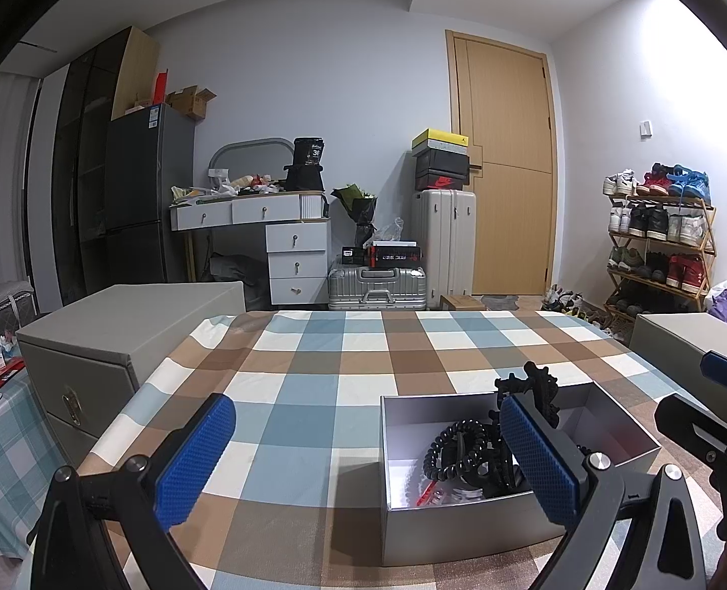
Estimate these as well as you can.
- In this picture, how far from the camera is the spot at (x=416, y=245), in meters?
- It's roughly 1.464 m from the lens.
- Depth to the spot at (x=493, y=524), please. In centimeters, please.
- I'd estimate 11.4 cm.
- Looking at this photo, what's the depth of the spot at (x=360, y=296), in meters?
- It's roughly 1.489 m from the lens.
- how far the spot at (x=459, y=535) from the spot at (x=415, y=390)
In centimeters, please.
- Straight line: 20.4 cm.
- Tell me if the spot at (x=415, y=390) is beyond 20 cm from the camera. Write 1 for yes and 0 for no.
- 1
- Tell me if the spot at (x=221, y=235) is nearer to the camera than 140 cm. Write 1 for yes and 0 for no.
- 0
